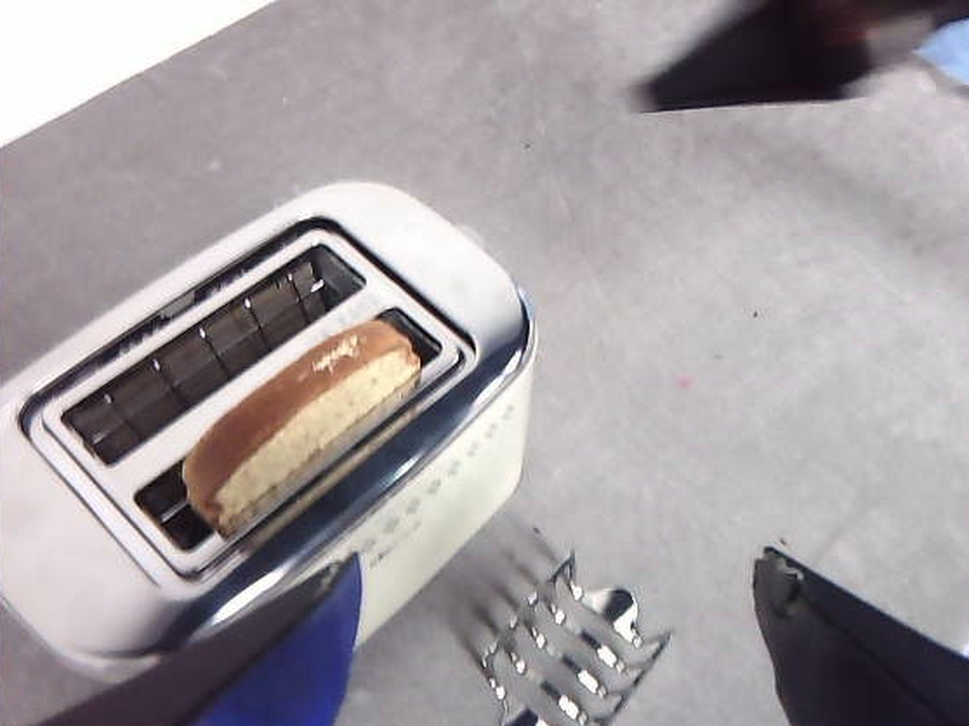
[request] If the toaster is the target, is a leftward correction in the camera view the wrong move? Return JSON.
[reply] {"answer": "no"}
[request] Would at least one of these be false in the camera view: 'the toaster is left of the gripper', 'the gripper is right of the toaster'? Return JSON.
[reply] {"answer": "no"}
